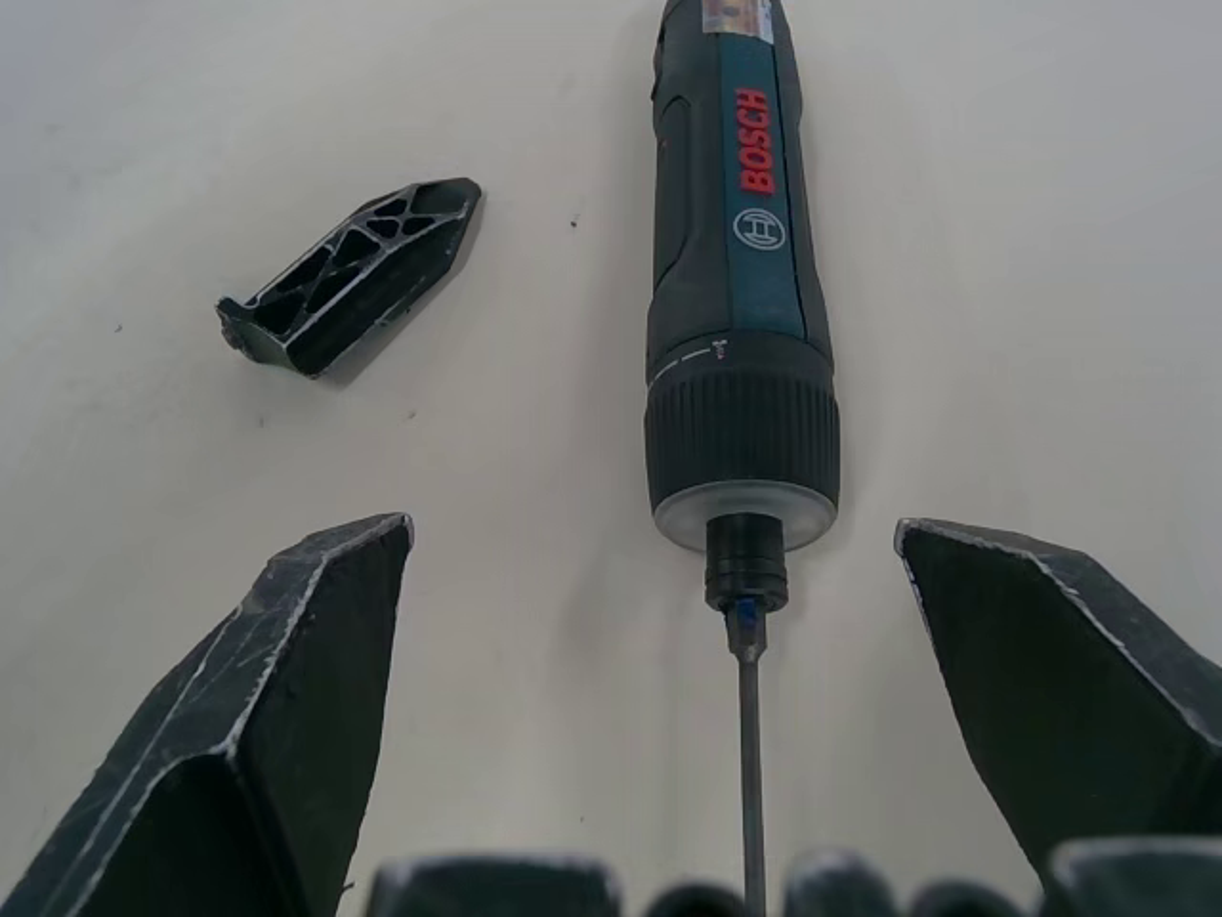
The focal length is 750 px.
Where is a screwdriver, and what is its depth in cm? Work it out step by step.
Location: (739, 409)
Edge pixels: (646, 458), (839, 458)
Apparent size = 839 − 646 = 193 px
Physical size ≈ 3.6 cm
Distance = focal length × physical size / apparent size = 750 × 3.6 / 193 = 14.0 cm
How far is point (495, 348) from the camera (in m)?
0.176
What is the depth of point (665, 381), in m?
0.143
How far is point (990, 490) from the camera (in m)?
0.152
